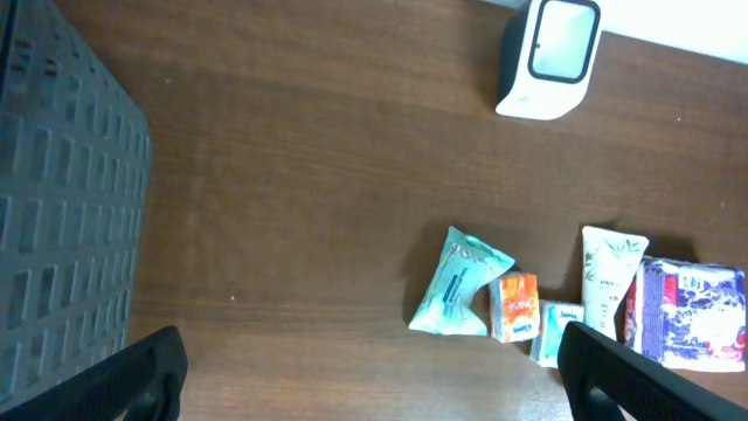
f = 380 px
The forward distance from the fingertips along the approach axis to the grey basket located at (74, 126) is 14.8 centimetres.
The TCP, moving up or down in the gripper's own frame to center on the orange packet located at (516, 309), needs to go 22.2 centimetres down.
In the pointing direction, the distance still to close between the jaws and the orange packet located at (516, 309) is 27.3 centimetres.
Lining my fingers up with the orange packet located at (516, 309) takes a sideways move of 16.2 centimetres to the right.
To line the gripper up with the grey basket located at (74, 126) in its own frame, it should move 17.6 centimetres to the left and 2.0 centimetres up.
